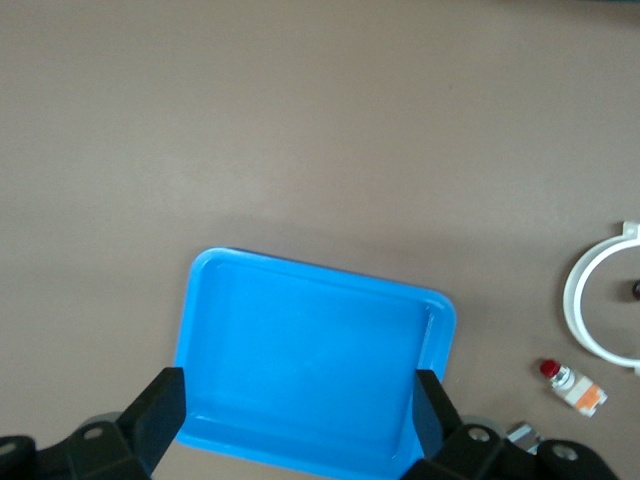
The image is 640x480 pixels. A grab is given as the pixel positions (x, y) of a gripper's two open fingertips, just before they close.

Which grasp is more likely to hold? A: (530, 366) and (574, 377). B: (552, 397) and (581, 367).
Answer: B

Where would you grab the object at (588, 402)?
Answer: [[552, 399], [582, 365]]

